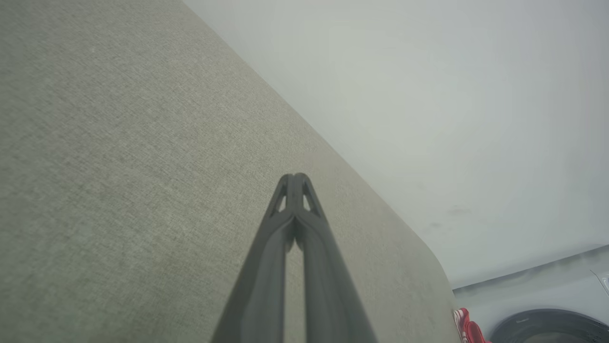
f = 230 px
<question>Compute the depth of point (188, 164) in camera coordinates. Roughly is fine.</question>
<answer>20 cm.</answer>
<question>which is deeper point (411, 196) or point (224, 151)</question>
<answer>Point (411, 196).</answer>
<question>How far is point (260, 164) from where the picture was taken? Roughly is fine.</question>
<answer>27 cm.</answer>
